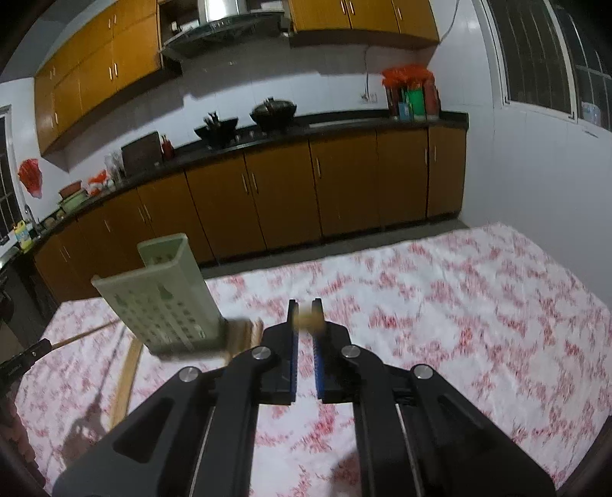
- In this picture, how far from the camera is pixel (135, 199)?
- 1.25 m.
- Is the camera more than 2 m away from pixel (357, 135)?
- No.
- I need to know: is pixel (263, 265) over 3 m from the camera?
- No.
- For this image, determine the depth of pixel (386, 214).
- 1.55 m.
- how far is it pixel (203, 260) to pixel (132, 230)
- 0.60 m.
